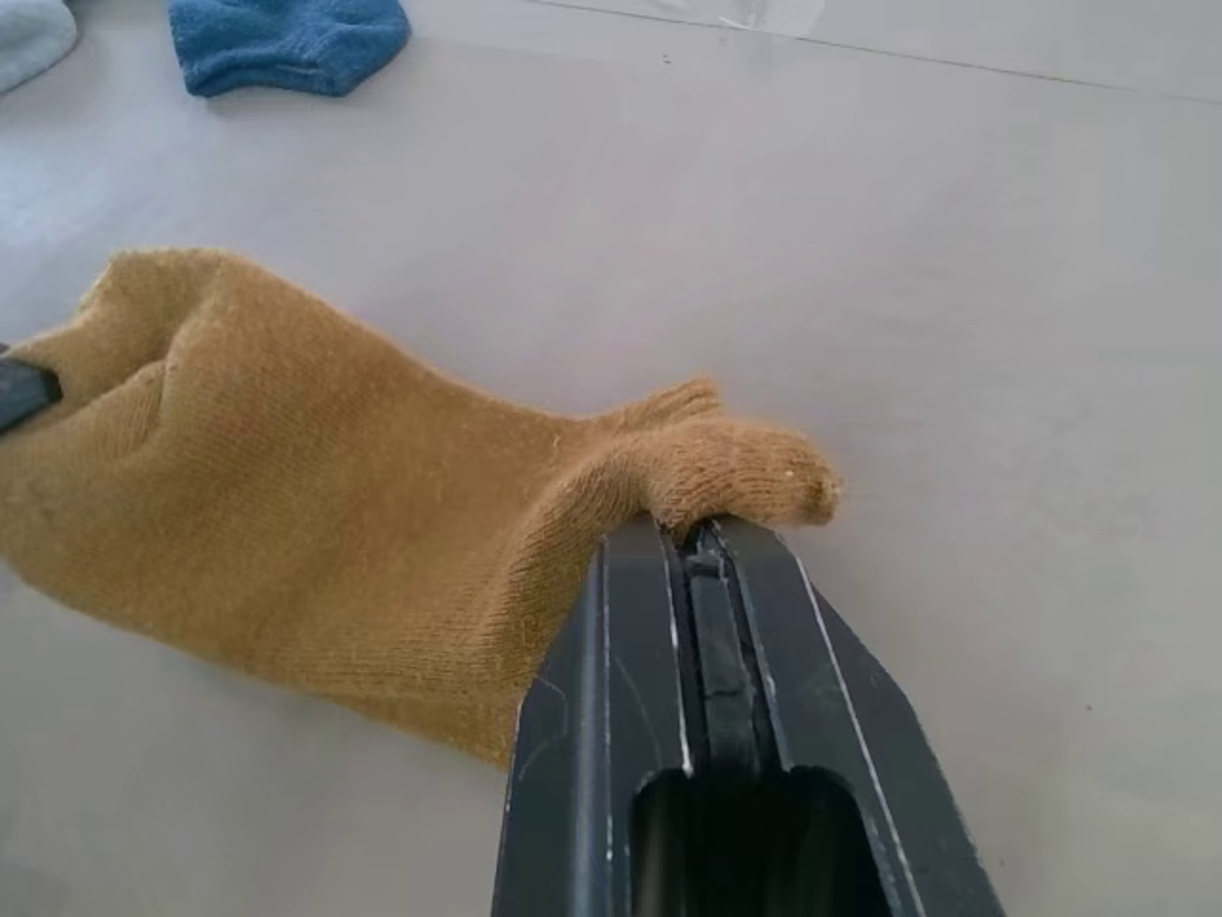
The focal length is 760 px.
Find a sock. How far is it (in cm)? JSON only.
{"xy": [308, 46], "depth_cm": 29.7}
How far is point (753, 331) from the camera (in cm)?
20.7
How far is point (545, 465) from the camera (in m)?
0.15
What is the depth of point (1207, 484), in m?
0.17
